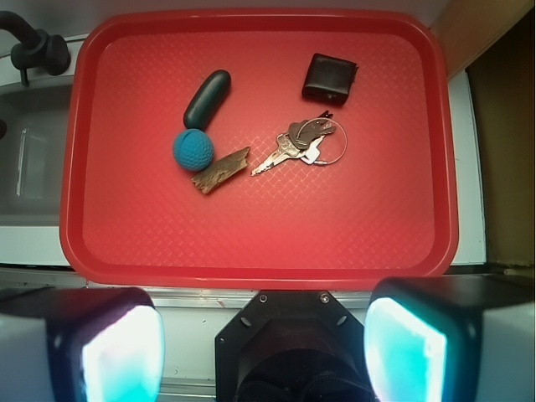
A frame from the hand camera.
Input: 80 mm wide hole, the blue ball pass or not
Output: yes
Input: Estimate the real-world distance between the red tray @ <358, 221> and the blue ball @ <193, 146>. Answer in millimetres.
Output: 184
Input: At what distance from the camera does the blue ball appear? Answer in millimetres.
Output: 261
